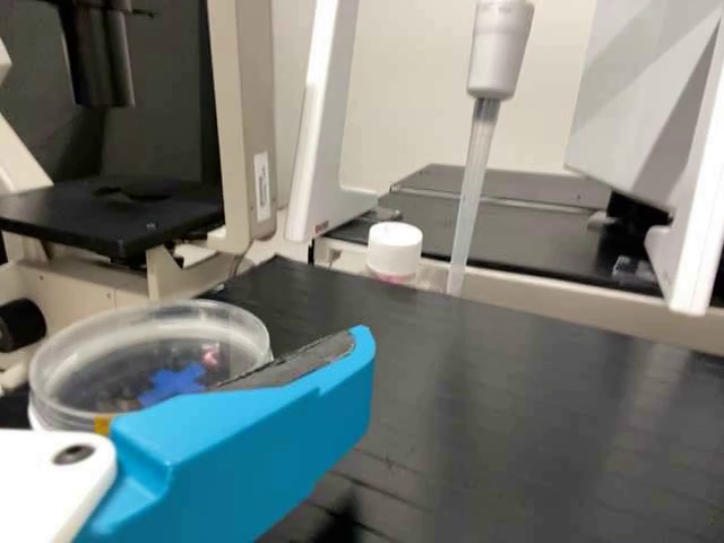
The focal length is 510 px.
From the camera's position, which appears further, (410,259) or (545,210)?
(545,210)

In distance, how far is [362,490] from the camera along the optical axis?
0.600 feet

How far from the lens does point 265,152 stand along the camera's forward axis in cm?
40.2

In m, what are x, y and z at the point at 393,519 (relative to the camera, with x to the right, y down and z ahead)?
(0.010, 0.083, 0.171)

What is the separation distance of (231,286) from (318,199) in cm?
11.8

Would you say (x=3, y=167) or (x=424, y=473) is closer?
(x=424, y=473)

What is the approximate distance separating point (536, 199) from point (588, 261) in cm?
23.3

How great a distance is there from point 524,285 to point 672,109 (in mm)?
170

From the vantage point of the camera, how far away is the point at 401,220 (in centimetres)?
53.3

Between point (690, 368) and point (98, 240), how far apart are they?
0.383 metres

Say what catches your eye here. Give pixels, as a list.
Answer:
- petri dish (102, 362)

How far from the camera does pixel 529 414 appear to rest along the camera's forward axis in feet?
0.751

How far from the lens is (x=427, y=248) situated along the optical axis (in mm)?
447

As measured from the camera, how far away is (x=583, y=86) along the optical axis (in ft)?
1.844

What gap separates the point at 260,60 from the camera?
1.231 ft

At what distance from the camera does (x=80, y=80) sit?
396 millimetres

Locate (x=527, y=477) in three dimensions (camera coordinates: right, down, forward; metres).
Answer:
(0.062, 0.078, 0.192)

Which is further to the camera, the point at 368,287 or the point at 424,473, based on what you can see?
the point at 368,287
